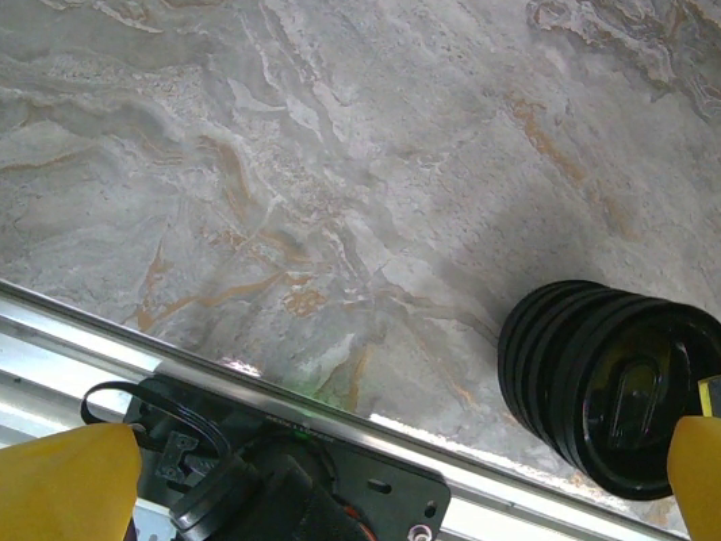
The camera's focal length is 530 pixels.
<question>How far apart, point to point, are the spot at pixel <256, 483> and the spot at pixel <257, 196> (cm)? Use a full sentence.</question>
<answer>The distance separating the spot at pixel <256, 483> and the spot at pixel <257, 196> is roughly 17 centimeters.</answer>
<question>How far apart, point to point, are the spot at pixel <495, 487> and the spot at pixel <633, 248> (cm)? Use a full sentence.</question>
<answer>The distance separating the spot at pixel <495, 487> and the spot at pixel <633, 248> is roughly 17 centimeters.</answer>
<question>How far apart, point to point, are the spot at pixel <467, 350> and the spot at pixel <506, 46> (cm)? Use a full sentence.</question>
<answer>The distance separating the spot at pixel <467, 350> and the spot at pixel <506, 46> is roughly 19 centimeters.</answer>
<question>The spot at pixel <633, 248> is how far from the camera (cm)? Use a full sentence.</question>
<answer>Measured from the camera, the spot at pixel <633, 248> is 33 centimeters away.</answer>
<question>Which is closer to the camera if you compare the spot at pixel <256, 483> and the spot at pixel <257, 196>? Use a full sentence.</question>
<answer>Between the spot at pixel <256, 483> and the spot at pixel <257, 196>, the one more in the foreground is the spot at pixel <256, 483>.</answer>
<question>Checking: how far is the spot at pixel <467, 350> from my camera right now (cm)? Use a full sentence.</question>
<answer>In camera coordinates, the spot at pixel <467, 350> has a depth of 33 centimeters.</answer>
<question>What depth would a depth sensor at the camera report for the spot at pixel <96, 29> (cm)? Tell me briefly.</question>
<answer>The spot at pixel <96, 29> sits 32 centimeters from the camera.</answer>
